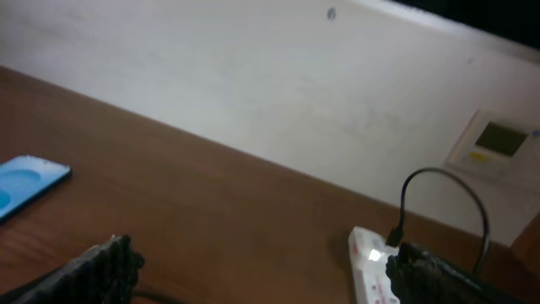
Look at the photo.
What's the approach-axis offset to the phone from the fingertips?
9.4 in in the pointing direction.

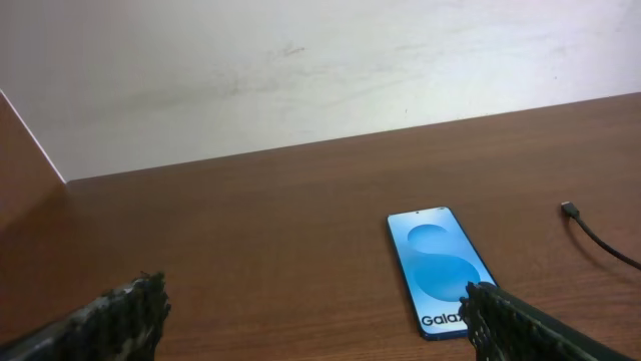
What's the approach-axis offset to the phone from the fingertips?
7.0 in in the pointing direction.

